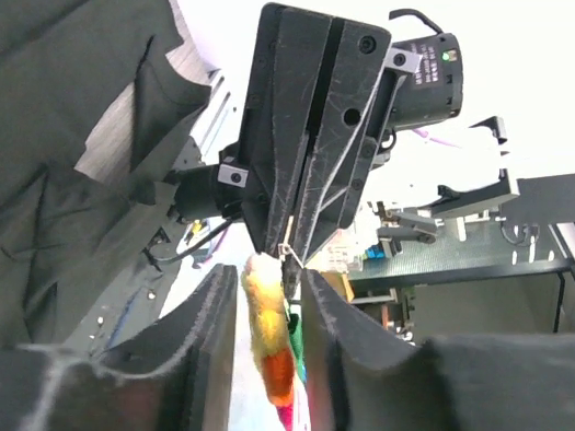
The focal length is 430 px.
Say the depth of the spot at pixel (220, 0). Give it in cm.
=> 64.5 cm
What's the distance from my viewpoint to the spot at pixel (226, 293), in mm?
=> 114 mm
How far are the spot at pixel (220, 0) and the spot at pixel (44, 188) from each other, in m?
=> 0.449 m
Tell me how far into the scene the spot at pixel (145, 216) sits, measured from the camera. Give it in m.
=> 0.371 m
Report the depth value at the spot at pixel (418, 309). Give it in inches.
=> 220.0 in
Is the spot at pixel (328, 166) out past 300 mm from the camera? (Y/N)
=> N
